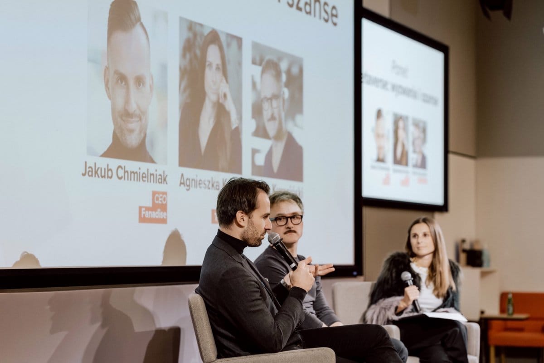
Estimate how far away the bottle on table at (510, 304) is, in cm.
1289.1
